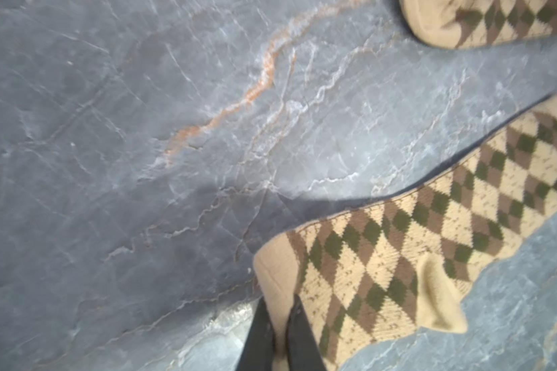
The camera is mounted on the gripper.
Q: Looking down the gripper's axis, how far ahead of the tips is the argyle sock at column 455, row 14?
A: 12.2 cm
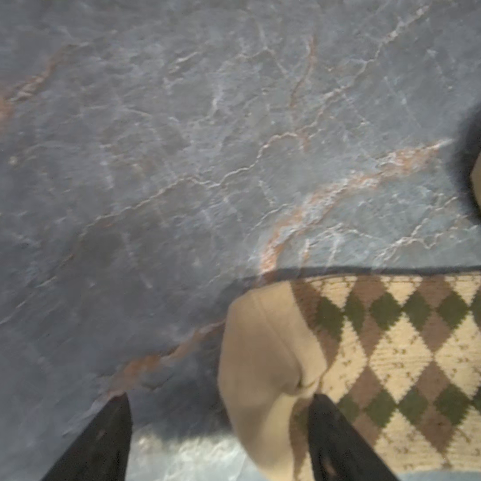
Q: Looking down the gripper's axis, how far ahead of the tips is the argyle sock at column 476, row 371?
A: 3.1 cm
